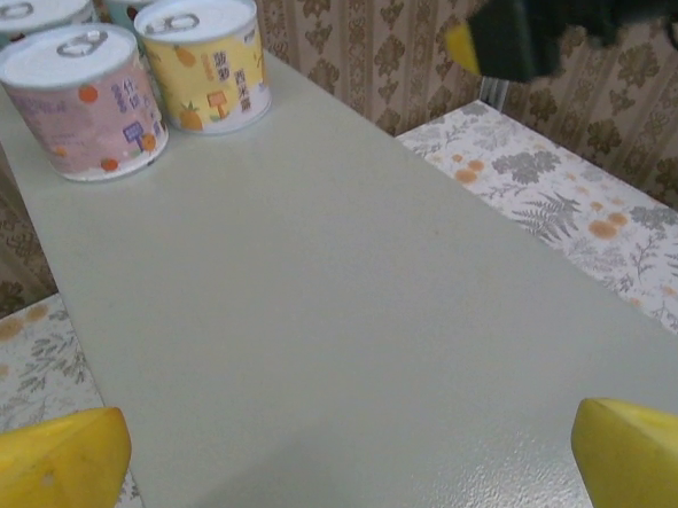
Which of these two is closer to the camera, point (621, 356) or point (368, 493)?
point (368, 493)

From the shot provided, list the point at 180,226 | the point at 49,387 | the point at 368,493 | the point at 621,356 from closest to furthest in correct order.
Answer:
1. the point at 368,493
2. the point at 621,356
3. the point at 180,226
4. the point at 49,387

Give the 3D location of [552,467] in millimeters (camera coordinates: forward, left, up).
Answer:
(155, -76, -76)

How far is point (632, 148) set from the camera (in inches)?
31.52

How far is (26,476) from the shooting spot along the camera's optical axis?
0.215 ft

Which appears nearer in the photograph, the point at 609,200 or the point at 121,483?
the point at 121,483

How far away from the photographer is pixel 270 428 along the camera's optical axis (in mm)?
168

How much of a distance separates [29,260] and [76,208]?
0.469 metres

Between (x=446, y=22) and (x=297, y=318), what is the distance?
78.6 centimetres

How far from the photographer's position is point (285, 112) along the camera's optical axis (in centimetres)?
31.4

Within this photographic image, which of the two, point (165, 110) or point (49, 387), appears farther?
point (49, 387)

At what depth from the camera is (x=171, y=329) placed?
0.200 m

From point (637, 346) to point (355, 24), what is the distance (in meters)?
0.661

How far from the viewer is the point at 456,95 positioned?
953 mm

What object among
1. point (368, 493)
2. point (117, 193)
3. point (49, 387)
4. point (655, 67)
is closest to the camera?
point (368, 493)

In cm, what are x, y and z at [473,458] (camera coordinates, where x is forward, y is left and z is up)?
(15.8, -4.8, -7.4)

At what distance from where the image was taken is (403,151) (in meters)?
0.280

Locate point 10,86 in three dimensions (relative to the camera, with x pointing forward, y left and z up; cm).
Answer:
(23.0, 16.9, 8.6)

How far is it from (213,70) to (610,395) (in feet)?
0.867

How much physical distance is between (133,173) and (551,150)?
0.793 meters

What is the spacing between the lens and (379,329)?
0.642 ft

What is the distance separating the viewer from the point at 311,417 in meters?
0.171

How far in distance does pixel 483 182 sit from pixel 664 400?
0.662 metres
